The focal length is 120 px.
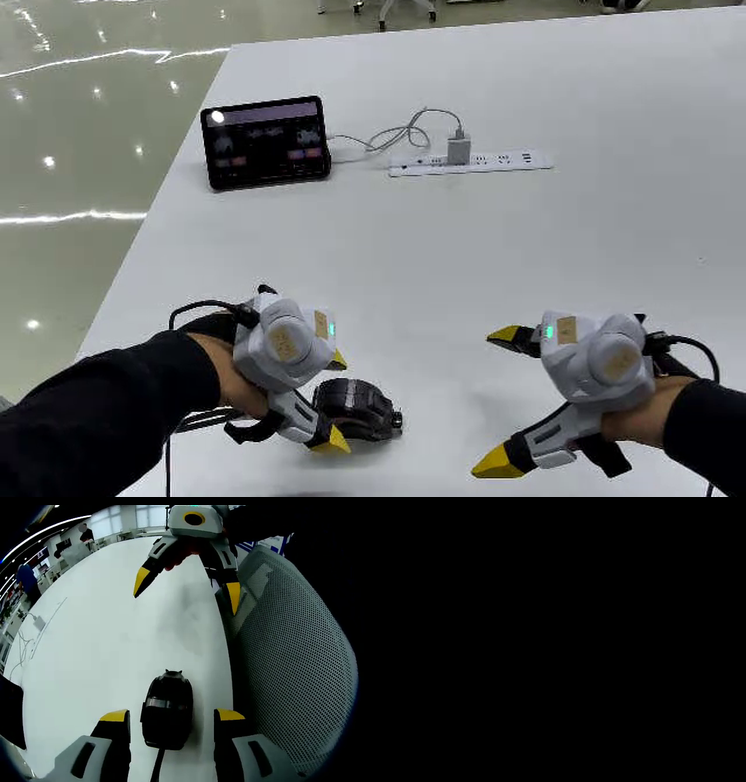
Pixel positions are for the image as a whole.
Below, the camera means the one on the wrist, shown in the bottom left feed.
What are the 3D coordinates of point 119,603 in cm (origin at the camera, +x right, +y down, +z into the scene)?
(-15.3, -12.4, 28.0)

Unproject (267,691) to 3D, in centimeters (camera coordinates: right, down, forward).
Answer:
(13.3, 6.1, 13.8)

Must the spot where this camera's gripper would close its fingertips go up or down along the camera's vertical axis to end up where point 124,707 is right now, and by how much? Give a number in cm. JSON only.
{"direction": "down", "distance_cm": 2.8}

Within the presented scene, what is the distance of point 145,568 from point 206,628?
162 millimetres

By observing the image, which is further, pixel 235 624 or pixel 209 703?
pixel 235 624

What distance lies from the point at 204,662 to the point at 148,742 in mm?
154

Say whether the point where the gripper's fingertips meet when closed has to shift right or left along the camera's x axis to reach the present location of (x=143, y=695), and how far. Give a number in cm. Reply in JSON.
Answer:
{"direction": "left", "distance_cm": 5.7}

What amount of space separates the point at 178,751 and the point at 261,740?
137 mm

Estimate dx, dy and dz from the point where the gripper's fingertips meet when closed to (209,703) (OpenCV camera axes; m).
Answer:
(0.045, 0.022, 0.055)

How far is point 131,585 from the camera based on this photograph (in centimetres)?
32.6

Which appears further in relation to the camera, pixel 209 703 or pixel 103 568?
pixel 103 568

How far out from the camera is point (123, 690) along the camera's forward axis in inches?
6.89

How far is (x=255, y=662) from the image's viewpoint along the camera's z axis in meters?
0.18

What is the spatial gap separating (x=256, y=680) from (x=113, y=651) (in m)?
0.26

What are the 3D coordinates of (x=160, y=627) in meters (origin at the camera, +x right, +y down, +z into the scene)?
(-0.034, -0.046, 0.240)

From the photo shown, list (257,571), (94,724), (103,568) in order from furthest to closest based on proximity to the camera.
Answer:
(103,568) > (257,571) > (94,724)

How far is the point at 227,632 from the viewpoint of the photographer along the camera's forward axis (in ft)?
0.85

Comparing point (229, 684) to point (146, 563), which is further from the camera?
point (229, 684)

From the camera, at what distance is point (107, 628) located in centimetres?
23.6

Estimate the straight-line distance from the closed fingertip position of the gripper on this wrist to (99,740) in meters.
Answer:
0.08

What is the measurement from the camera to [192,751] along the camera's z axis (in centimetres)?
13.3

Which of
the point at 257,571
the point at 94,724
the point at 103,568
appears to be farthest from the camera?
the point at 103,568

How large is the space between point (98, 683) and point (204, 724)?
0.18 m

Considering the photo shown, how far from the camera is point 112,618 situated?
0.25 meters

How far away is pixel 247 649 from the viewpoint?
20.1 cm

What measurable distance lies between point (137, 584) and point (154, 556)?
5.3 cm

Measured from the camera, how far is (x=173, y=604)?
10.90 inches
